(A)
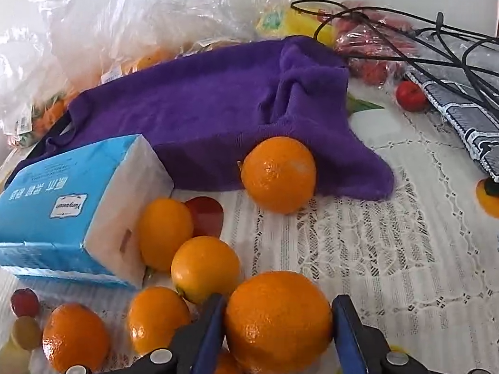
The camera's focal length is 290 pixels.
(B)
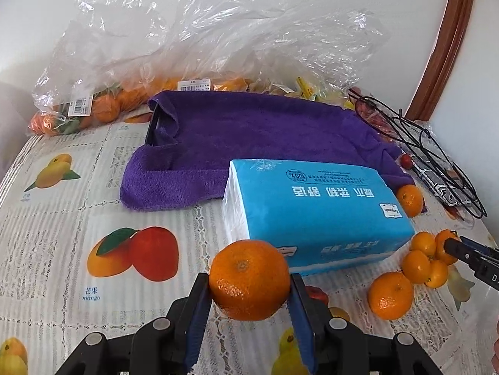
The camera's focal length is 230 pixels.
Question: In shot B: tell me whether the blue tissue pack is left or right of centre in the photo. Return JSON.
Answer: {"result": "right"}

